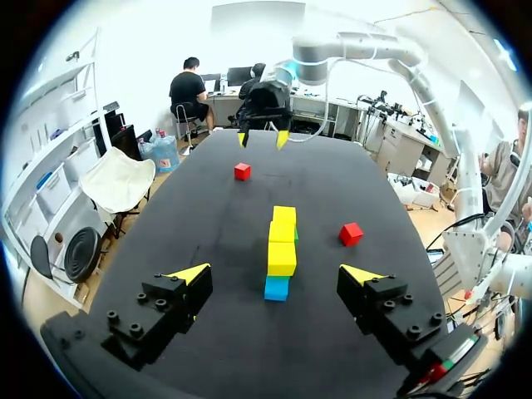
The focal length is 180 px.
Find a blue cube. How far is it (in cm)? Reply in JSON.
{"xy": [276, 290], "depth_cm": 21.0}
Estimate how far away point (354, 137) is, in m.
2.47
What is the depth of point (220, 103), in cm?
233.9
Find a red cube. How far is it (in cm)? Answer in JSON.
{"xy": [352, 233], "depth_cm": 29.1}
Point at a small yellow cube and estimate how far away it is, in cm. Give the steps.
Location: (281, 230)
Edges: (269, 231), (294, 231)
Size in pixels = 294 - 269 = 25 px
Real size ~ 3.1 cm
Distance from the camera = focal length * real size / size in pixels = 180 * 3.1 / 25 = 22.3 cm
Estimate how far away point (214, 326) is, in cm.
18.8
